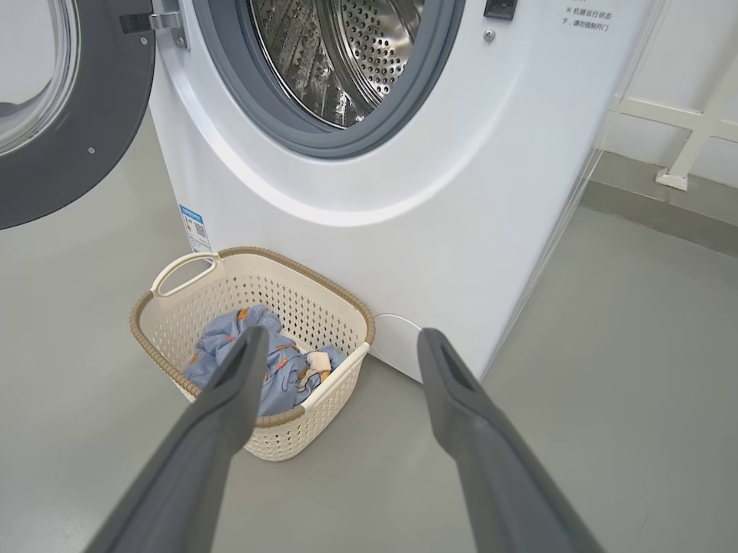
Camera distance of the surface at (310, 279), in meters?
approx. 0.51 m
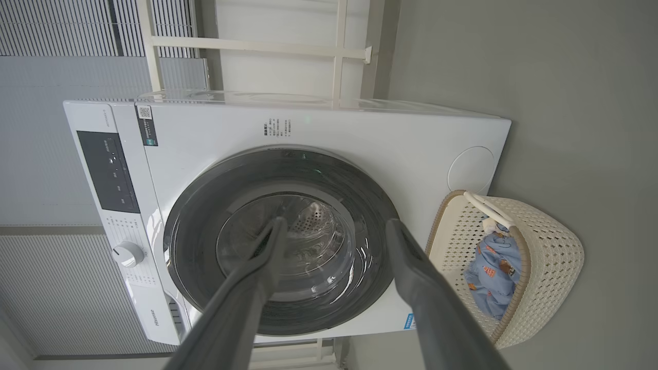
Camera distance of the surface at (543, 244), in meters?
approx. 0.34 m
